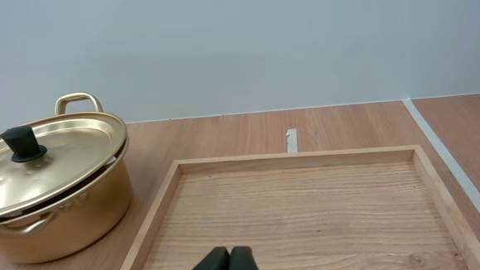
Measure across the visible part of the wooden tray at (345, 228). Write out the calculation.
Physical span ≈ 26.0 cm
Edges: (139, 230), (467, 224)
Span in pixels = √((467 − 139)² + (230 − 224)²) = 328 px
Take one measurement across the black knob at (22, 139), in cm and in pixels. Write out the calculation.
Physical span ≈ 3.0 cm
Edges: (17, 127), (31, 159)
Span in pixels = √((31 − 17)² + (159 − 127)²) = 35 px
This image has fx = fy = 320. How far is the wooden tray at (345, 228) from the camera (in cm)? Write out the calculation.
Distance from the camera = focal length × physical span / span in pixels = 320 × 26.0 / 328 = 25.4 cm
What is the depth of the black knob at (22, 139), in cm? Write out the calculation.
Distance from the camera = focal length × physical span / span in pixels = 320 × 3.0 / 35 = 27.4 cm
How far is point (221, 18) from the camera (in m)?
0.393
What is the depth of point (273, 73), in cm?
43.7
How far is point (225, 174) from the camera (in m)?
0.345
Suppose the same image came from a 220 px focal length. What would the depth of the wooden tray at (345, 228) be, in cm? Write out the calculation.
Distance from the camera = focal length × physical span / span in pixels = 220 × 26.0 / 328 = 17.4 cm
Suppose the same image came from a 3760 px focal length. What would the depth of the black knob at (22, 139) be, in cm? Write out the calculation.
Distance from the camera = focal length × physical span / span in pixels = 3760 × 3.0 / 35 = 322.3 cm
